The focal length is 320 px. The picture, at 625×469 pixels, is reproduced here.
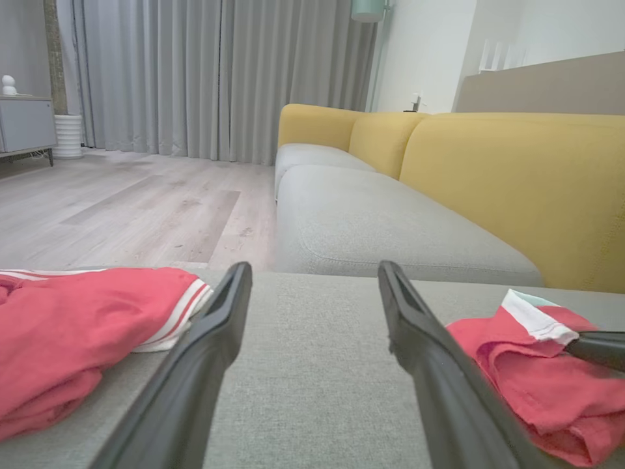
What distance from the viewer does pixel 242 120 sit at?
3.533 m

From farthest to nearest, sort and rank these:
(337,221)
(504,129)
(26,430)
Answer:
(504,129)
(337,221)
(26,430)

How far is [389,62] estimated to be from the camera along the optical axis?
292.6 centimetres

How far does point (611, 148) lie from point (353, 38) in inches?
132.07

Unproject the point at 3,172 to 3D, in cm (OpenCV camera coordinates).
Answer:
(-215.2, -43.7, 215.5)

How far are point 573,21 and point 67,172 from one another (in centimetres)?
317.9

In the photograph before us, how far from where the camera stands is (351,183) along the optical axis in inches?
46.47

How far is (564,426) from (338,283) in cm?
27.6

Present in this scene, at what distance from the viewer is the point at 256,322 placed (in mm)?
317

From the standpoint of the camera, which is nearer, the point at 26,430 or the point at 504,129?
the point at 26,430

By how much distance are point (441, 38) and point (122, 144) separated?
3218 millimetres

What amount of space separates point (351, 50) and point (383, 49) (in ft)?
1.501

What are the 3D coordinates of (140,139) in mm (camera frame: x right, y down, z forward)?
(-1861, -1026, 3462)

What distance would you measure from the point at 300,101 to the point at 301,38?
2.021 feet

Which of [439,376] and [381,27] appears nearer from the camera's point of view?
[439,376]

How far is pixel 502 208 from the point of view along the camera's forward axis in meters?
0.903

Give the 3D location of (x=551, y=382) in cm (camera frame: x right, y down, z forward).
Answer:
(17.0, 10.5, 21.4)

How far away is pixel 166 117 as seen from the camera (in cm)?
342.3

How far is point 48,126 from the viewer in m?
2.327

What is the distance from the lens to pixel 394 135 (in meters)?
1.766

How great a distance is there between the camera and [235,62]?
333.7 cm

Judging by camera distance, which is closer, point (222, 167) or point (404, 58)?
point (404, 58)

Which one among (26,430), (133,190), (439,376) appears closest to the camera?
(439,376)
